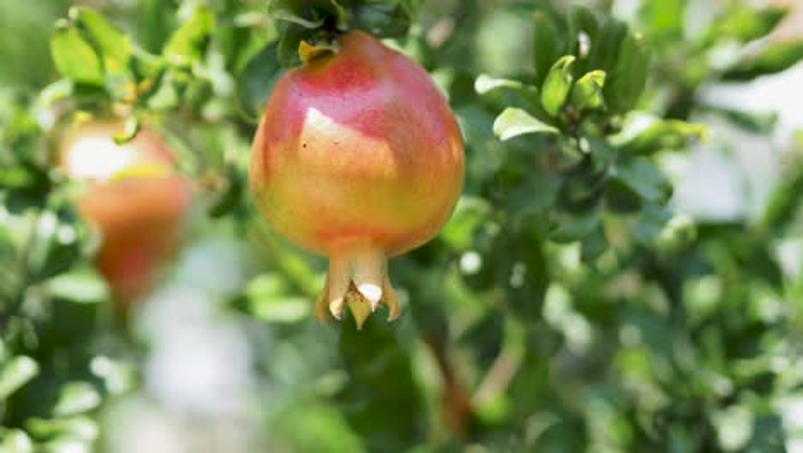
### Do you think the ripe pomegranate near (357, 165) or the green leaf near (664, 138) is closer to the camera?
The ripe pomegranate is closest.

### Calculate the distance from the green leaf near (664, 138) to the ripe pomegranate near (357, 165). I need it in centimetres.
Approximately 17.1 cm.

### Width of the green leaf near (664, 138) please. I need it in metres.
Roughly 0.012 m.

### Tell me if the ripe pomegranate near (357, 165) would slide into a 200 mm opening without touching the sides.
yes

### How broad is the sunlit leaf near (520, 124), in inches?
0.4 in

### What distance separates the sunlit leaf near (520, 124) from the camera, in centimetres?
Depth: 75.2 cm.

